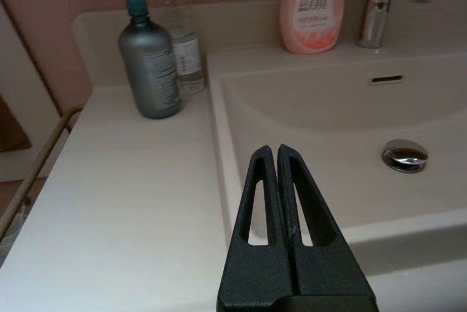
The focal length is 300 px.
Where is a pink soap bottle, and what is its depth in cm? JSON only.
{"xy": [312, 17], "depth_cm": 48.0}
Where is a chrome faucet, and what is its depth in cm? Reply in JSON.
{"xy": [380, 21], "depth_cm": 50.3}
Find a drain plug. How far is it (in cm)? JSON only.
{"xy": [405, 154], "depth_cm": 48.1}
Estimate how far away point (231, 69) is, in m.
0.486
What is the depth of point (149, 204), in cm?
34.0
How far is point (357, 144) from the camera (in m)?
0.523
